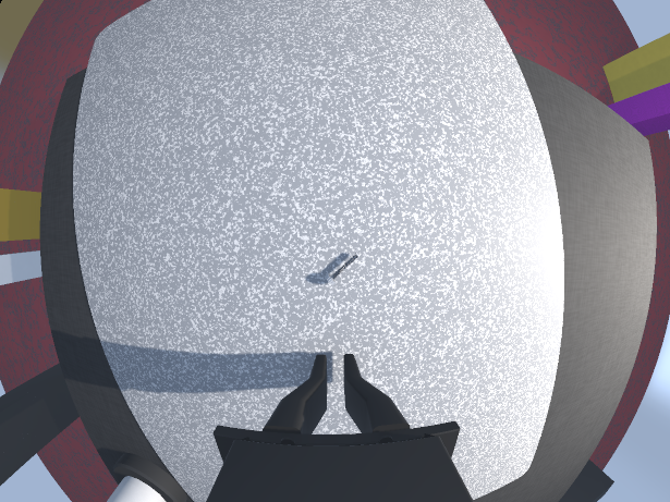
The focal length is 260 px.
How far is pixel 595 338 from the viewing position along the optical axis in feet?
0.556

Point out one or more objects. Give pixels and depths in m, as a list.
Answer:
- bolt [340, 270]: 0.147 m

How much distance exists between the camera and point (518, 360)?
162 mm

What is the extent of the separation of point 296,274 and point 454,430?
11.4cm

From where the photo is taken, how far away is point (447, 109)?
147 mm

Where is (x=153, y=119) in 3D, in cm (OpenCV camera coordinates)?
(-13.0, -9.4, 14.0)

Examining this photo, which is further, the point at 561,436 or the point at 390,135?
the point at 561,436

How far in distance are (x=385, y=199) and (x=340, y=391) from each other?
0.126 meters

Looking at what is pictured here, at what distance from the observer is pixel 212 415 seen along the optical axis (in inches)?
6.16

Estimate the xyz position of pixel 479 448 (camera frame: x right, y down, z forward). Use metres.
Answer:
(0.134, 0.183, 0.169)

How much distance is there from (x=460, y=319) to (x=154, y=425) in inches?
10.47

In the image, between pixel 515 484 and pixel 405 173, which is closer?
pixel 405 173

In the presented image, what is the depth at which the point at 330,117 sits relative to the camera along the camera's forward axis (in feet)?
0.476

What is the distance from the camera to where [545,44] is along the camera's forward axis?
3.295ft

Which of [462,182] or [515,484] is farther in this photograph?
[515,484]

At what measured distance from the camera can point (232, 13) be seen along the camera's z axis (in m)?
0.135

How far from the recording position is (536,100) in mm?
150

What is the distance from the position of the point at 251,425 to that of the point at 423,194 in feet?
0.657
